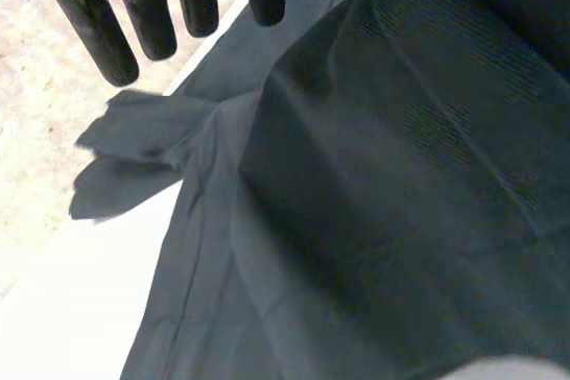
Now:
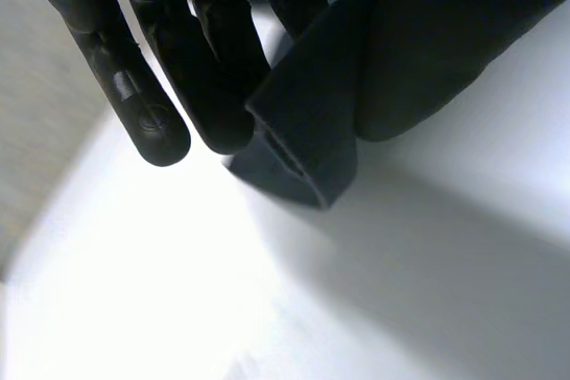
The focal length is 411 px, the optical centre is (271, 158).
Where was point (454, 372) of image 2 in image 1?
out of view
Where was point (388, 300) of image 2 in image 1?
out of view
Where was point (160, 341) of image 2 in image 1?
out of view
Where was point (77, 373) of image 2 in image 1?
out of view
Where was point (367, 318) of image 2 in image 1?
out of view
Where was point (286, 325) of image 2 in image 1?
out of view
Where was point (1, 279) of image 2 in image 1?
out of view
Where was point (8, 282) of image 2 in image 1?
out of view
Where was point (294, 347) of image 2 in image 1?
out of view
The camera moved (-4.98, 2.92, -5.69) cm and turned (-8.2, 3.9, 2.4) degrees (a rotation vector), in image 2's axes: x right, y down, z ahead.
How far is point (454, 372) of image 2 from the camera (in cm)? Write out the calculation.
In image 1: out of view, so can't triangulate
Estimated depth ≈ 17.3 cm
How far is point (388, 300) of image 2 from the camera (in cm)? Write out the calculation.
In image 1: out of view, so can't triangulate
Estimated depth ≈ 20.5 cm
